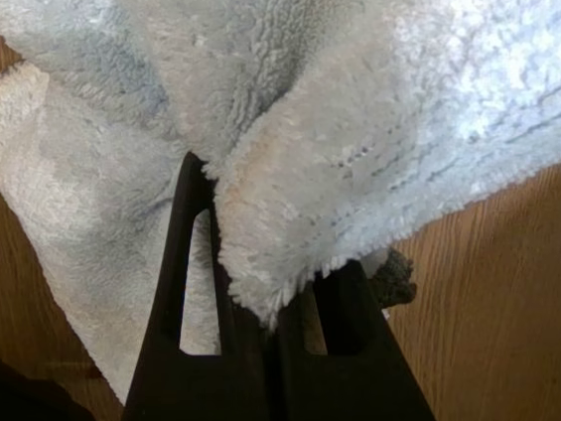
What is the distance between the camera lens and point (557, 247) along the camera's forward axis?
0.409 meters

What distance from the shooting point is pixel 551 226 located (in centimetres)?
40.3

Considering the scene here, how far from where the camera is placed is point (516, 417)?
47.2 cm

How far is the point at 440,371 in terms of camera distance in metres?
0.456

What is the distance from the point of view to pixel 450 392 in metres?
0.464

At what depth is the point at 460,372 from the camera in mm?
456

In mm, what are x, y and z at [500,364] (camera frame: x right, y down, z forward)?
(145, 102, 451)

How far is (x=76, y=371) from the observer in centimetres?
52.5

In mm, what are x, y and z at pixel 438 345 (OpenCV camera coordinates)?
(103, 89, 447)

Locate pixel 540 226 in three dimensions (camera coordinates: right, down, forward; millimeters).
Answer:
(153, 9, 403)

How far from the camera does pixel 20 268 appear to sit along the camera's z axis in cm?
47.8

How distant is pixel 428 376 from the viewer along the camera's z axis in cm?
47.0
